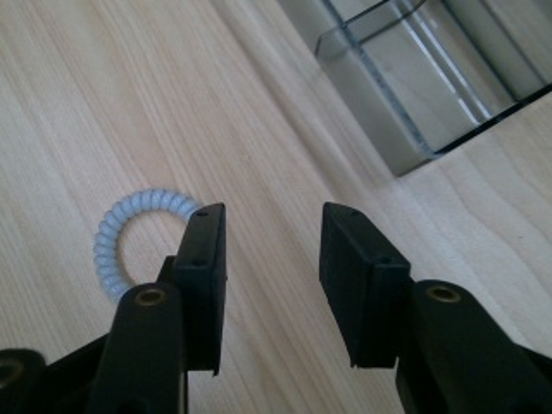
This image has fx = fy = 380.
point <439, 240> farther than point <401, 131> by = 0.035 m.
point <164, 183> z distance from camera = 0.161 m.
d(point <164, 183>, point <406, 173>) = 0.100 m.
